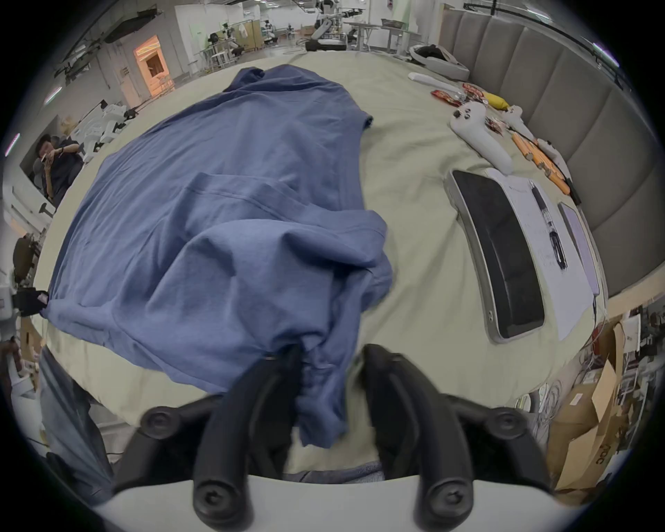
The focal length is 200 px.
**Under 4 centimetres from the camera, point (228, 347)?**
Nope.

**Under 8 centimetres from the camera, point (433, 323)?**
Nope.

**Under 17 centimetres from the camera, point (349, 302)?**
Yep.

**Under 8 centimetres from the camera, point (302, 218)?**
Nope.

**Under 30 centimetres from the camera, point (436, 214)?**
Yep.

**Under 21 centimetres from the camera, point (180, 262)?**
Yep.

